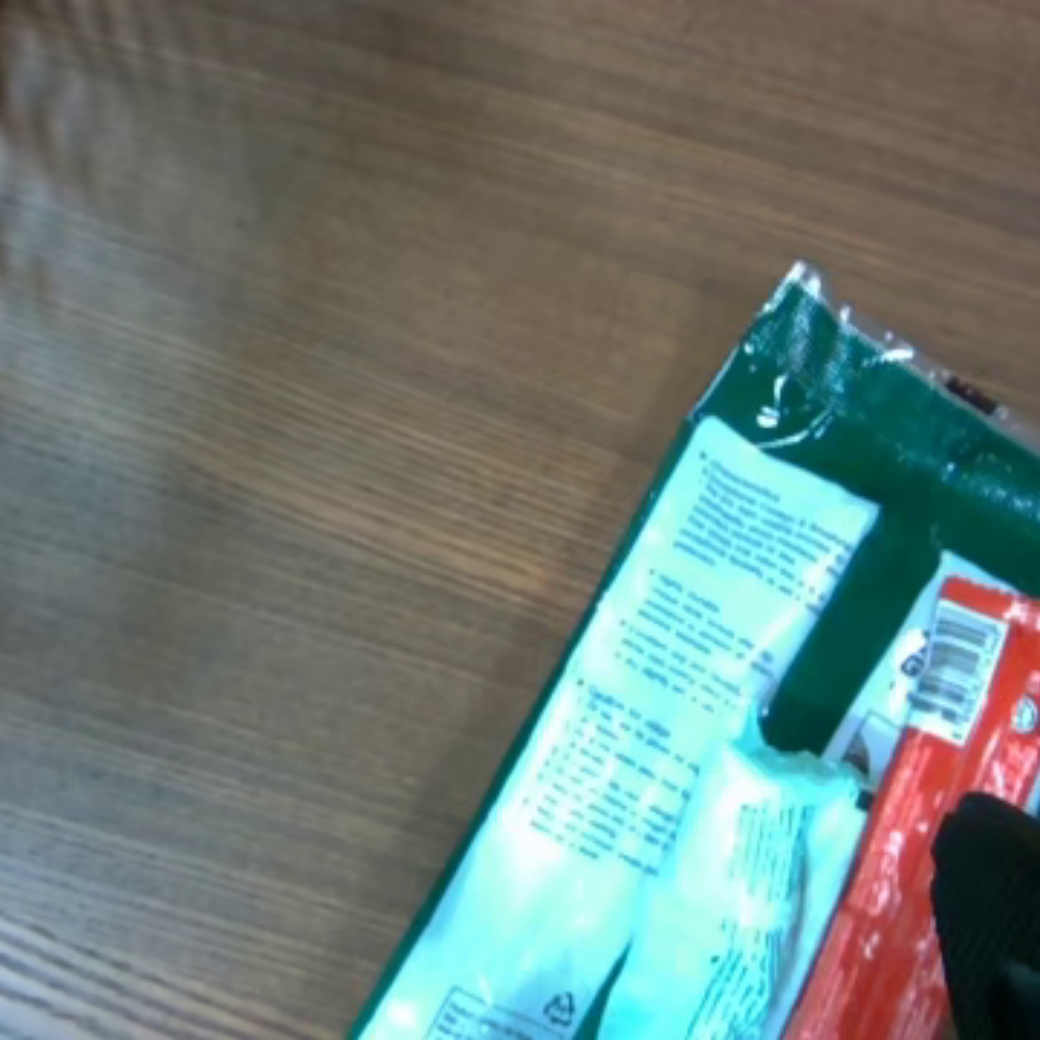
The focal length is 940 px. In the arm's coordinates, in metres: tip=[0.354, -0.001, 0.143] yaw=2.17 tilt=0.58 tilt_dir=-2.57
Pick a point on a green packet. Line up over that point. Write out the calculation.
Green packet: pixel (853, 486)
Spot straight below the gripper: (435, 724)
Error right in the picture: about 0.108 m
Error up in the picture: about 0.063 m
Picture right, in the arm's axes = (cos(yaw), sin(yaw)) = (cos(2.17), sin(2.17)) = (-0.564, 0.826)
Picture up, in the arm's axes = (-sin(yaw), cos(yaw)) = (-0.826, -0.564)
Move = error right * picture right + error up * picture up = 0.108 * (-0.564, 0.826) + 0.063 * (-0.826, -0.564) = (-0.113, 0.054) m
New position = tip + move = (0.354, -0.001) + (-0.113, 0.054) = (0.241, 0.053) m
Length of the move = sqrt((-0.113)^2 + 0.054^2) = 0.125 m
Lined up to begin with (within 0.02 m)? 0.125 >= 0.02, so no
